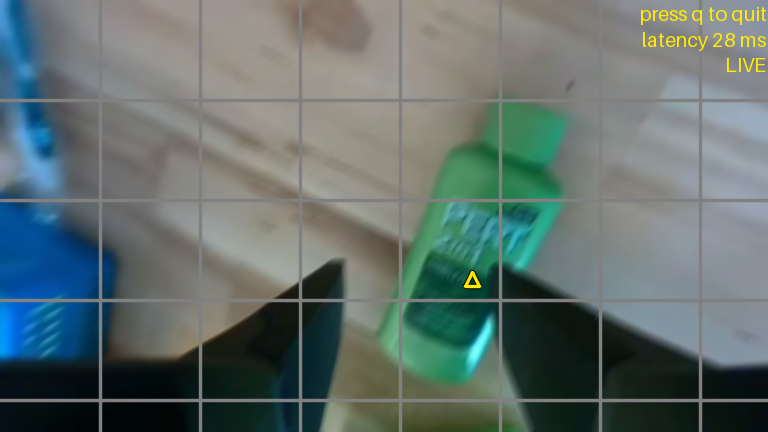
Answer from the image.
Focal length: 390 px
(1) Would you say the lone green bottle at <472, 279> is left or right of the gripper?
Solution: right
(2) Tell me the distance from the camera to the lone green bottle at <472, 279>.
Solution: 119 millimetres
